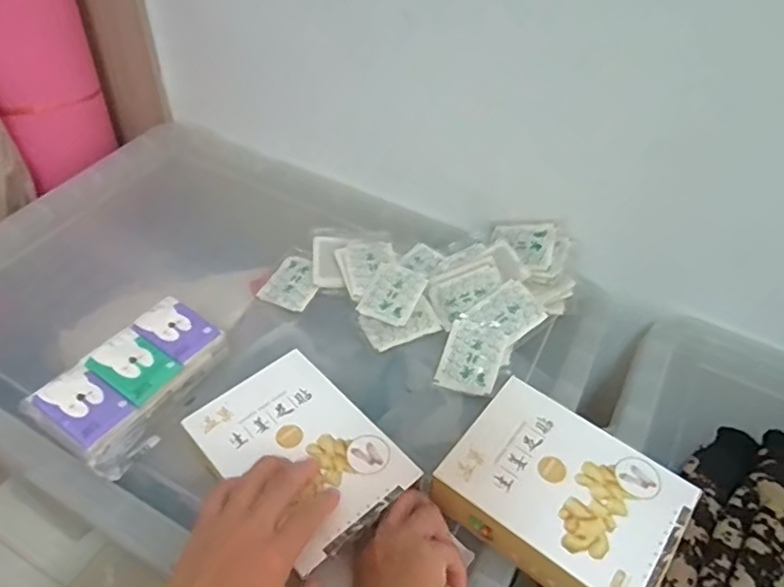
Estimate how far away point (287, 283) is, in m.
0.679
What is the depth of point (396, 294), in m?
0.658
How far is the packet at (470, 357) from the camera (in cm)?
60.9
